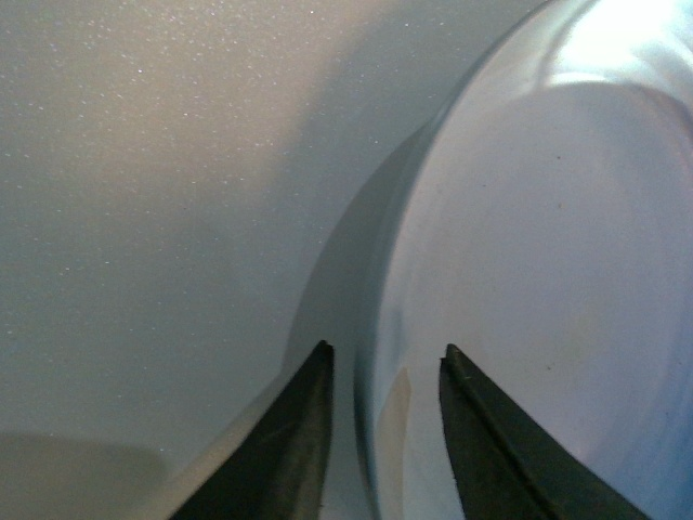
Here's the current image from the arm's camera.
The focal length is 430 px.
What distance is the spot at column 51, row 454 from the camera at?
Roughly 81 mm

Which one's nearer, the spot at column 543, row 63 or the spot at column 46, row 494?
The spot at column 46, row 494

For this image, determine the depth of the spot at column 53, row 350.
Roughly 81 mm

What depth does the camera see the spot at column 606, row 315 at?
Roughly 140 mm

What's the distance from my viewpoint to the spot at column 550, row 362?
Roughly 128 mm

